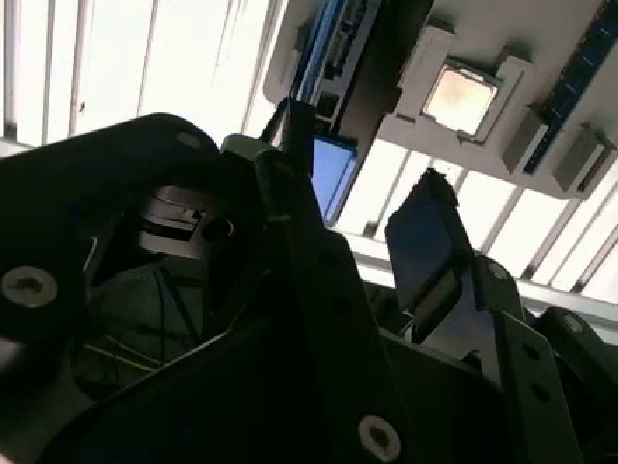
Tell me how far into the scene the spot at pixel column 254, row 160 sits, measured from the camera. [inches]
4.5 in
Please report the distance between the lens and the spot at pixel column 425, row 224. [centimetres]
13.6 cm
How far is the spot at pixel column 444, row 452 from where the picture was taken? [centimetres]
7.5 cm
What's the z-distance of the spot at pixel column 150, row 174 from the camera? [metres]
0.092 m
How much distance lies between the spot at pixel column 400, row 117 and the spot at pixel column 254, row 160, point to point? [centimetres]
21.1 cm
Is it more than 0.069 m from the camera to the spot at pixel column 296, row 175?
yes
